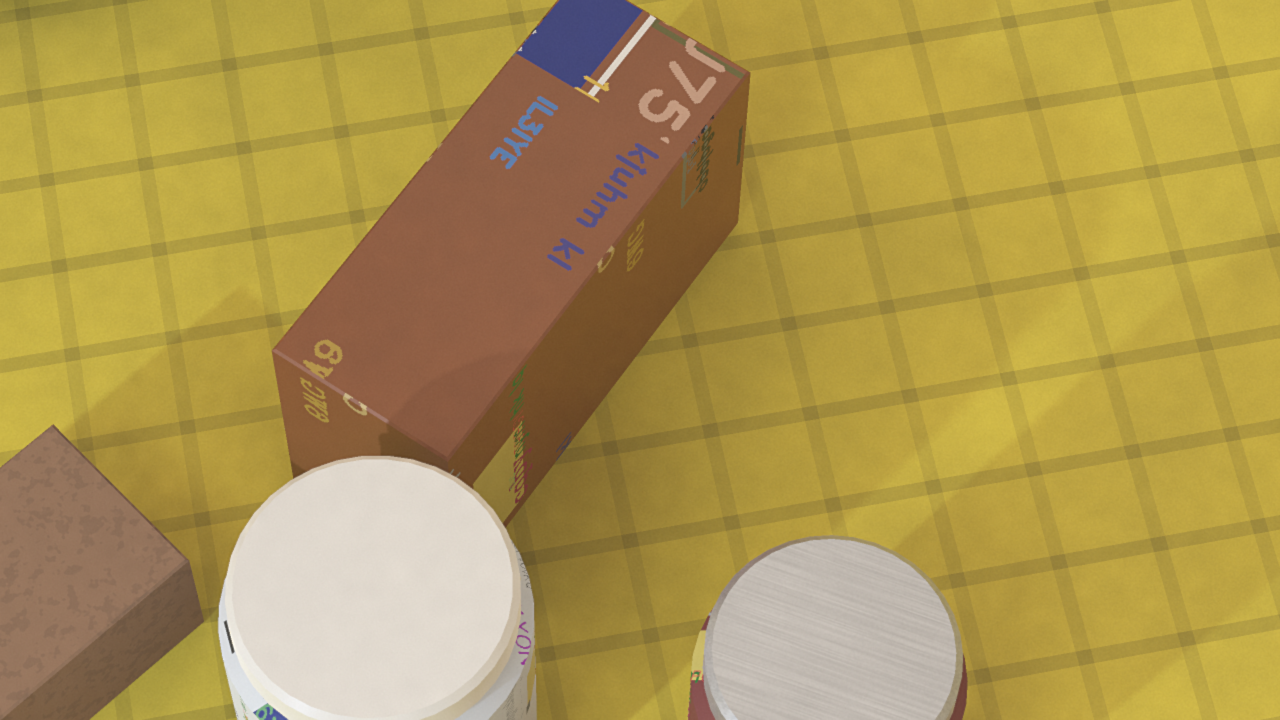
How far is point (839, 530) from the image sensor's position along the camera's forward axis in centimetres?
107.3

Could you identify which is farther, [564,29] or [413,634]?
[564,29]

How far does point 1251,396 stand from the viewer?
1.095 meters

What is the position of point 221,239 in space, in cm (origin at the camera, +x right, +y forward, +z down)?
(-13.0, 111.4, -3.8)

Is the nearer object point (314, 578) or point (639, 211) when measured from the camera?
point (314, 578)

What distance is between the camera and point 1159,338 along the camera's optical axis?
3.621 feet

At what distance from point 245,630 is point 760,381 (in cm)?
22.7

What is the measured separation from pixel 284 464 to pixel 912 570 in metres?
0.224

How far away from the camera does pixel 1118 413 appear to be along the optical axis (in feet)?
3.583

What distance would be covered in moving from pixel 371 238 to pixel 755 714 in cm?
18.3

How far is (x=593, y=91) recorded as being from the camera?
1.033 m

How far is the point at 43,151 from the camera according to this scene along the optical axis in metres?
1.127

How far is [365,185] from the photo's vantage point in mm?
1123

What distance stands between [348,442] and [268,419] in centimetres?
7.7

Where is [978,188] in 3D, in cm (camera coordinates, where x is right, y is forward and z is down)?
(10.7, 112.6, -5.4)

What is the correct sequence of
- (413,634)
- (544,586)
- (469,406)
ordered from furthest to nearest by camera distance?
1. (544,586)
2. (469,406)
3. (413,634)

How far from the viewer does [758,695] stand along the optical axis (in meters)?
0.932
